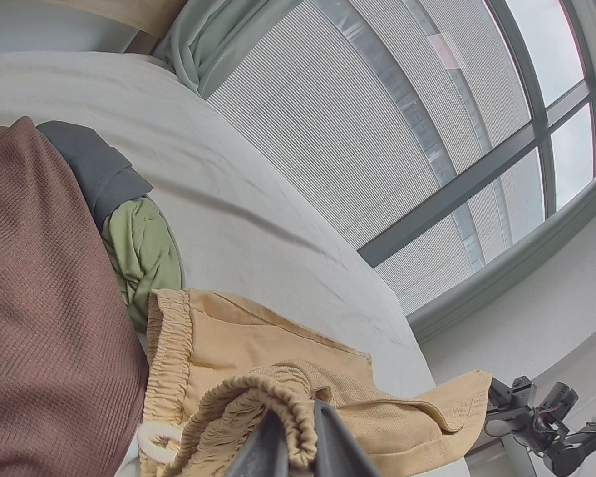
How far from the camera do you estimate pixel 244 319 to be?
26.3 centimetres

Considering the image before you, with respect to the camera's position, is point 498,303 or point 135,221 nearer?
point 135,221

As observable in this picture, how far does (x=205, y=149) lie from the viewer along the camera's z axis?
1.791ft

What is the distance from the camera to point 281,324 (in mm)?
321

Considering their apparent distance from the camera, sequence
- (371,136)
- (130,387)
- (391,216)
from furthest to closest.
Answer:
(391,216) > (371,136) > (130,387)

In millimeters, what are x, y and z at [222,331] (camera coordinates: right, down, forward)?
(-77, 92, 218)

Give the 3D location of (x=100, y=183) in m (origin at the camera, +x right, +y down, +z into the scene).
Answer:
(-0.179, -0.058, 0.177)

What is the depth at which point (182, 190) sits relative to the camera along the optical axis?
0.36 metres

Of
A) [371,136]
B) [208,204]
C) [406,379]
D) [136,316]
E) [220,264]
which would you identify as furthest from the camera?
[371,136]

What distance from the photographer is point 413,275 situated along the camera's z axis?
5.347ft

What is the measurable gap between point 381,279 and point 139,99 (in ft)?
5.10

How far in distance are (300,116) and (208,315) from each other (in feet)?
3.60

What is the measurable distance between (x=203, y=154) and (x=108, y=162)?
33.8 centimetres

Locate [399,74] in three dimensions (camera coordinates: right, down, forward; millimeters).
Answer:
(488, -826, 1011)

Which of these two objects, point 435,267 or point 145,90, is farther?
point 435,267

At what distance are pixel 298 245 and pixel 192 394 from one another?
1.625 feet

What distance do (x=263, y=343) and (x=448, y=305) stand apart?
1874mm

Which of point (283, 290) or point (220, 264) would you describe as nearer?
point (220, 264)

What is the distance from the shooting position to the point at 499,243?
1564mm

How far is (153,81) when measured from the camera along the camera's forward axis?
585 millimetres

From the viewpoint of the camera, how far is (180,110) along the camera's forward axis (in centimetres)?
59.2

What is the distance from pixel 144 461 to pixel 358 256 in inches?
51.60

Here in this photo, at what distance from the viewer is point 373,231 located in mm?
1501
